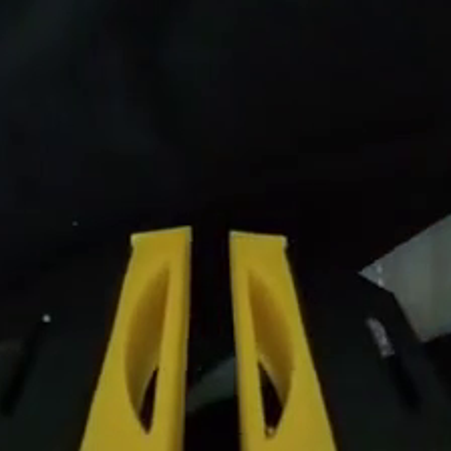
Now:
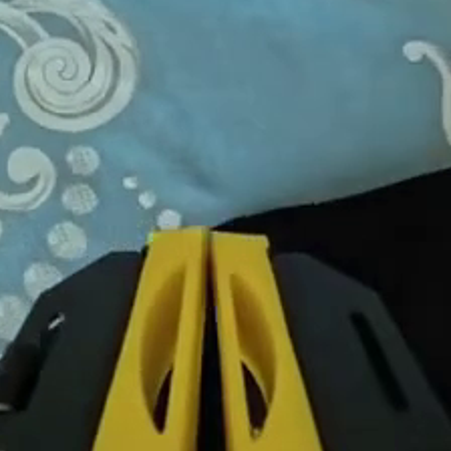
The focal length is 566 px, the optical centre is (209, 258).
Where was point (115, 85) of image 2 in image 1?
out of view
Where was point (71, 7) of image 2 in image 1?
out of view
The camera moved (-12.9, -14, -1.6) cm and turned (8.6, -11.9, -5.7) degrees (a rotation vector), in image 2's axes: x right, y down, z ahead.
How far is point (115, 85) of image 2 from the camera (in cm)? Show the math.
Match in image 1: out of view, so can't triangulate
Depth ~ 27.1 cm
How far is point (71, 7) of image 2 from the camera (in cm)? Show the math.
Match in image 1: out of view, so can't triangulate
Depth ~ 28.2 cm
